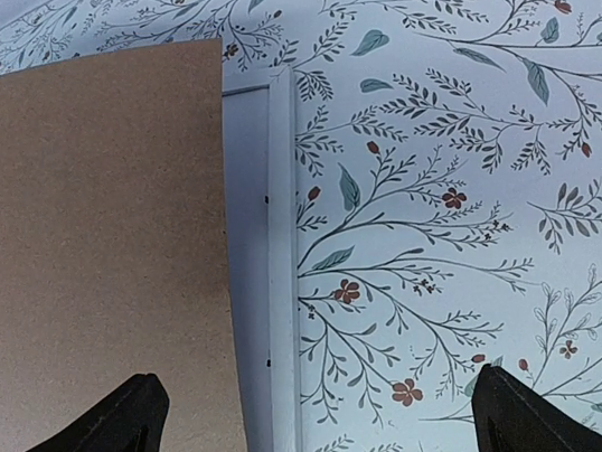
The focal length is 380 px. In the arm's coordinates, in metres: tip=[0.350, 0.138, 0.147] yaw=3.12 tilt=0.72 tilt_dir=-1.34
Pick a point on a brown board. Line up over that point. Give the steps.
Brown board: at (90, 261)
Going straight down, the gripper lands at: (365, 340)
Gap right in the picture: about -0.138 m
Gap up in the picture: about 0.046 m
Picture right, in the arm's axes = (cos(yaw), sin(yaw)) = (cos(3.12), sin(3.12)) = (-1.000, 0.022)
Picture up, in the arm's axes = (-sin(yaw), cos(yaw)) = (-0.022, -1.000)
Move = gap right * picture right + gap up * picture up = -0.138 * (-1.000, 0.022) + 0.046 * (-0.022, -1.000) = (0.137, -0.049) m
Target = tip + move = (0.350, 0.138) + (0.137, -0.049) = (0.487, 0.089) m
Length of the move = sqrt(0.137^2 + (-0.049)^2) = 0.145 m
Already lined up (within 0.02 m)? 0.145 >= 0.02, so no
